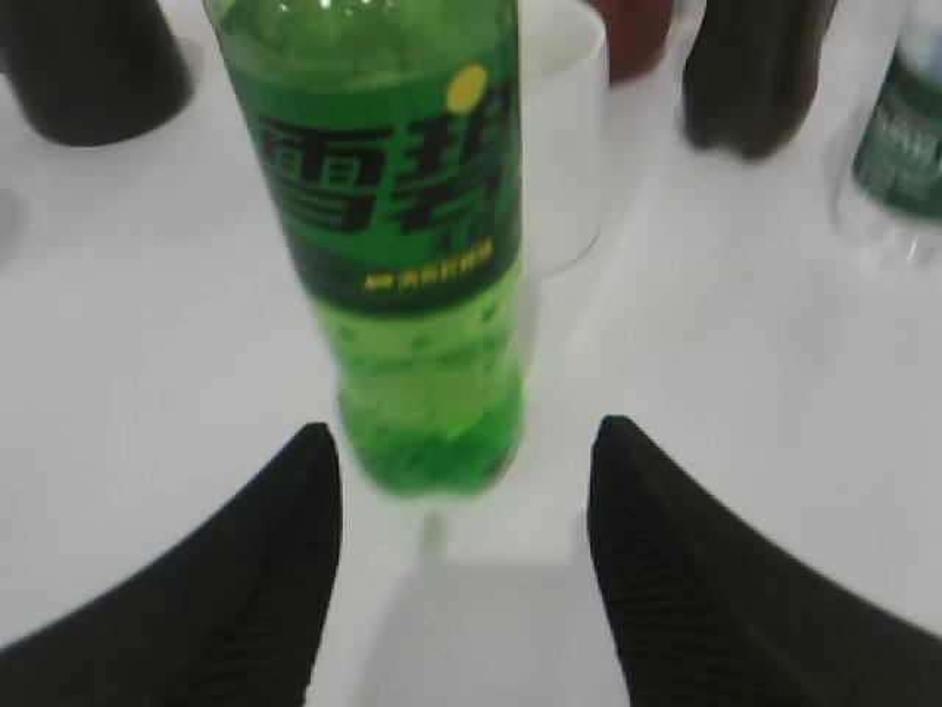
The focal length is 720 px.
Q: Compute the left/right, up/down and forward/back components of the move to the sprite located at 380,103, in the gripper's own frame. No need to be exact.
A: Left: 1 cm, up: 6 cm and forward: 3 cm
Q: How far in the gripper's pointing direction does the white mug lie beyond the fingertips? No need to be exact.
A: 20 cm
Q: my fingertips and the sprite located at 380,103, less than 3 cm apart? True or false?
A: False
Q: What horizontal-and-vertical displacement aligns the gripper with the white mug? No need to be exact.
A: Right: 4 cm and up: 6 cm
